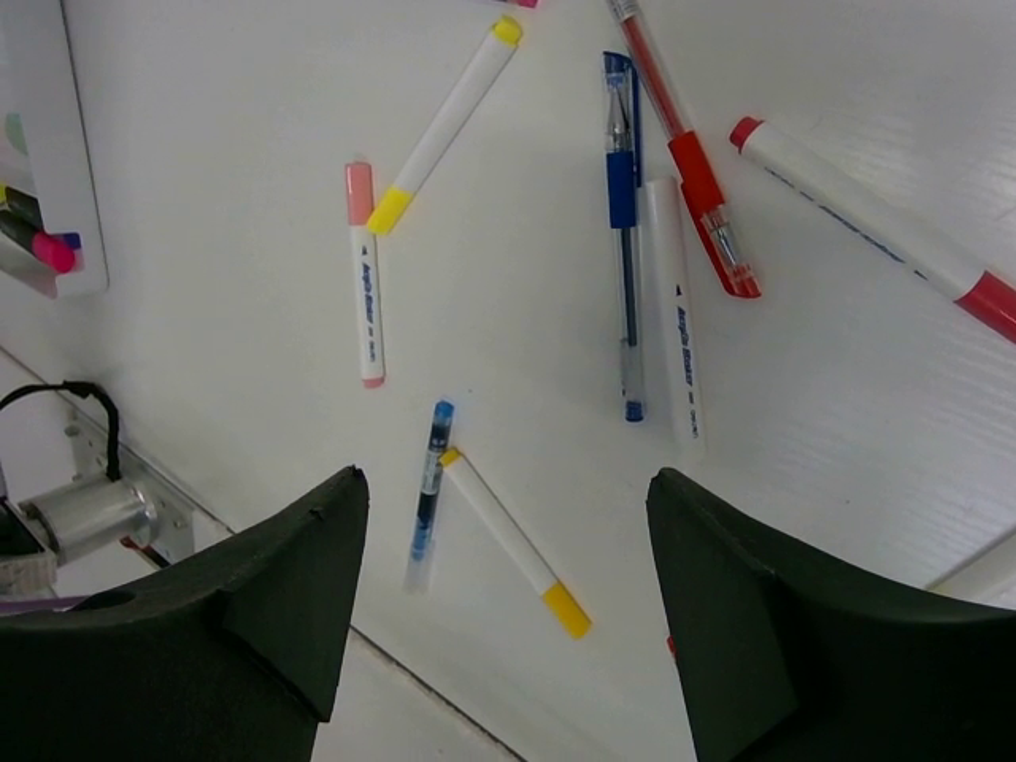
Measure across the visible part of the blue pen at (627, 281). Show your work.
Real span ≈ 14.6 cm
Endpoints: (621, 55), (631, 420)
Apparent span = √((631 − 621)² + (420 − 55)²) = 365 px
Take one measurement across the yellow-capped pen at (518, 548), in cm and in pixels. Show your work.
Real span ≈ 12.2 cm
Endpoints: (446, 454), (585, 634)
Apparent span = √((585 − 446)² + (634 − 454)²) = 227 px
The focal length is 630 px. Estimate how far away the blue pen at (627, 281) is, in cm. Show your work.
Distance from the camera = focal length × real span ÷ apparent span = 630 × 14.6 ÷ 365 = 25.2 cm
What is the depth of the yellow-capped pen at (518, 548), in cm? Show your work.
Distance from the camera = focal length × real span ÷ apparent span = 630 × 12.2 ÷ 227 = 33.9 cm
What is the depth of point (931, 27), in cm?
18.6
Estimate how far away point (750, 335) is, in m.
0.24
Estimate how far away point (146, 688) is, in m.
0.06
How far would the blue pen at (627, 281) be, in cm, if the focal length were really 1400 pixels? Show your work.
Distance from the camera = focal length × real span ÷ apparent span = 1400 × 14.6 ÷ 365 = 56.0 cm
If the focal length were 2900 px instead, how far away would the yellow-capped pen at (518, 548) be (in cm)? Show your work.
Distance from the camera = focal length × real span ÷ apparent span = 2900 × 12.2 ÷ 227 = 155.9 cm
